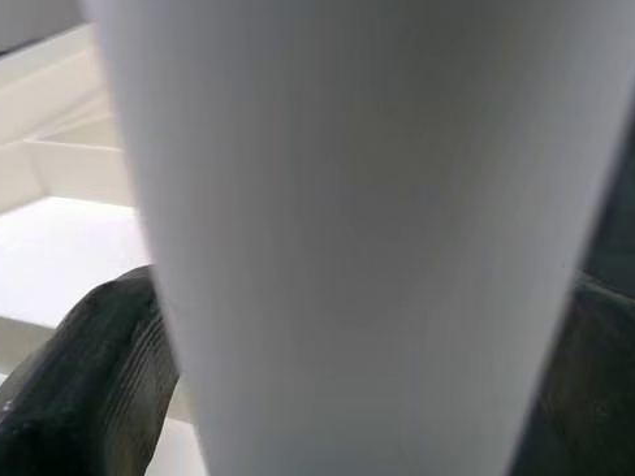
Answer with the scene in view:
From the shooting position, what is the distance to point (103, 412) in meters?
0.06

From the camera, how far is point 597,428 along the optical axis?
0.07 metres

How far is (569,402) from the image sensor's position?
0.07 meters

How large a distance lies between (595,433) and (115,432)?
6.2 cm

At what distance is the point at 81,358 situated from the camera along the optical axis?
0.06 m

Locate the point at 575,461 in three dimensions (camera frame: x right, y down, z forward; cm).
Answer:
(3.7, 3.2, 7.4)

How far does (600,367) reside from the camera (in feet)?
0.23

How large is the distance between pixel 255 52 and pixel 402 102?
1.4 centimetres

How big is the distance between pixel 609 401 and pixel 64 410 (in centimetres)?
6.7

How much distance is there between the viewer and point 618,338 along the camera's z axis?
6.9 centimetres

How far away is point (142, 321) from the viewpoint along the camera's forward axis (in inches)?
2.65

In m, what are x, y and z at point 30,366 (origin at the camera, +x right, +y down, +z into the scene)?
(-0.035, 0.016, 0.063)

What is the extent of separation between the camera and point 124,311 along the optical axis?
0.07m

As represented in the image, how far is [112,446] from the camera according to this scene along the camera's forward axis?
0.197 ft

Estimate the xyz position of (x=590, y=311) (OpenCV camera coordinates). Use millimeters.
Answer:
(38, 10, 74)

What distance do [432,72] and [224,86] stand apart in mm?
20
